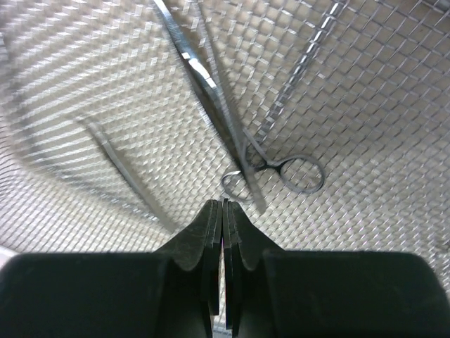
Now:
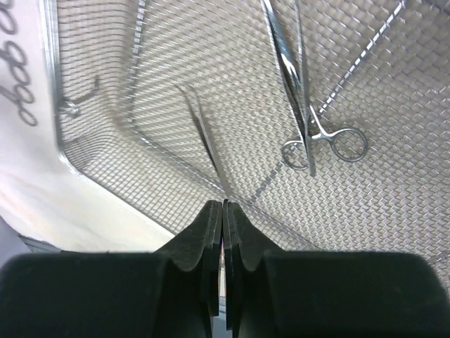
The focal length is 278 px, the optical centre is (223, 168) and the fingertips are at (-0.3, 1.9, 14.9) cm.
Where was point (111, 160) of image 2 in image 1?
[27, 200]
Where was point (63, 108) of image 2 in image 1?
out of view
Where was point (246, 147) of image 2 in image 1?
[179, 180]
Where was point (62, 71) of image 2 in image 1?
out of view
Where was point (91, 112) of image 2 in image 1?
out of view
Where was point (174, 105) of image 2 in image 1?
[82, 140]
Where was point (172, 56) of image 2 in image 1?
[64, 88]
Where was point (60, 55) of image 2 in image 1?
out of view
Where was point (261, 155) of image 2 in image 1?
[199, 187]
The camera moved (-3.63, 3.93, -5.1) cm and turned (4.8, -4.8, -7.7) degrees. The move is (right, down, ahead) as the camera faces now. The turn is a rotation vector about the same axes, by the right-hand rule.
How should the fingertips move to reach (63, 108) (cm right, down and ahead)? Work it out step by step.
Same point in image 1: out of view, so can't triangulate
Depth by eye ≈ 21.8 cm
Right of the camera ≈ -12.7 cm
Down from the camera ≈ -4.8 cm
Offset = (right, down, depth) - fingertips = (-12.7, -4.8, 21.8) - (-0.3, 1.9, 14.9) = (-12.4, -6.7, 6.9) cm
Between the fingers? no
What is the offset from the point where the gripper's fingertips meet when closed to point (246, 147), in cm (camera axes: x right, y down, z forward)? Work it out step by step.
Same point in image 1: (179, 180)
Lens distortion: small
Without the rotation = (179, 180) rotated by (-4.8, 4.8, 7.7) degrees = (200, 199)
Parallax in y = 199 - 147 = 52 px
Pixels from centre = 199 - 168 = 31 px
Depth = (focal length · move down - pixels from centre · move ahead) / parallax = (278 · 3.93 - 31 · (-5.1)) / 52 = (1092.54 - (-158.1)) / 52 = 1250.64 / 52 = 24.1 cm
Right of the camera = (x - centre x) · depth / focal length = (246 - 223) · 24.1 / 278 = 2.0 cm
Down from the camera = (y - centre y) · depth / focal length = (147 - 168) · 24.1 / 278 = -1.8 cm
Offset = (right, down, depth) - fingertips = (2.0, -1.8, 24.1) - (-0.3, 1.9, 14.9) = (2.3, -3.7, 9.2) cm
Between the fingers? no
